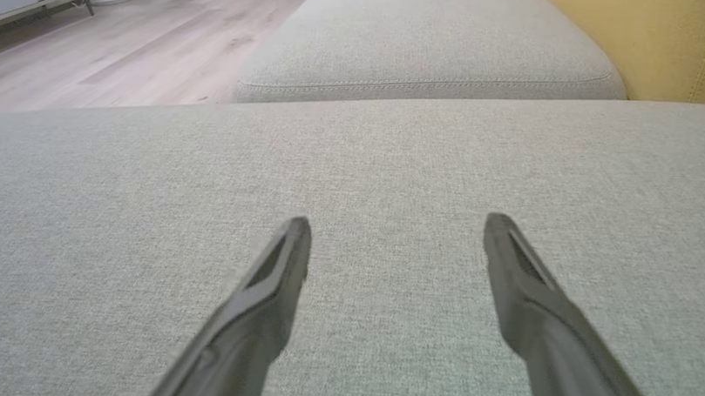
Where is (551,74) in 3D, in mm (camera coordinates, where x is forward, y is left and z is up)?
(527, -254, 159)

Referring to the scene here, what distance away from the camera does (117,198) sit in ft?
0.916

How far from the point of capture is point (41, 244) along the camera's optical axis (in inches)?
9.80

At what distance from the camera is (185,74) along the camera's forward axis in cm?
167.6

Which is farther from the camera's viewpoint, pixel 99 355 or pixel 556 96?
pixel 556 96

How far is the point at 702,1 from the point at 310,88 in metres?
0.466

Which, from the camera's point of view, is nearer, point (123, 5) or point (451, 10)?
point (451, 10)

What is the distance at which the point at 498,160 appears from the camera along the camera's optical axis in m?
0.283

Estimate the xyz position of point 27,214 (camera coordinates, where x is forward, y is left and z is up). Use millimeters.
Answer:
(275, 197, -10)

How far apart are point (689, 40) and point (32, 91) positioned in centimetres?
199.5

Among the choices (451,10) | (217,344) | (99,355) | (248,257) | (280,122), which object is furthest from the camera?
(451,10)

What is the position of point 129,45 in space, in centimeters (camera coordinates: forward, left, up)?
(209.3, 104.3, 71.7)

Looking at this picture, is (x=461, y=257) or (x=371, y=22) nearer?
(x=461, y=257)

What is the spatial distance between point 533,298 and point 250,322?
0.171 feet

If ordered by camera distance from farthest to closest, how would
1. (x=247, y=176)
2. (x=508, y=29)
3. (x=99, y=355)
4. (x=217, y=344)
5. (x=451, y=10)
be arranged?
1. (x=451, y=10)
2. (x=508, y=29)
3. (x=247, y=176)
4. (x=99, y=355)
5. (x=217, y=344)

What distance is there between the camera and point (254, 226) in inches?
9.53

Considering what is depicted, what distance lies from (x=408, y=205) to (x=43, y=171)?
0.867 feet

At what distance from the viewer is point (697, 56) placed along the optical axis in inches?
17.63

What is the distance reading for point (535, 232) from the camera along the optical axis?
221 millimetres

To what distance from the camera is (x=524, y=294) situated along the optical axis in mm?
79

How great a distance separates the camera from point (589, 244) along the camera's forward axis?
0.212 meters

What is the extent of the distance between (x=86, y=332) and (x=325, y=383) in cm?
11.1

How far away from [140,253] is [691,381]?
257 mm
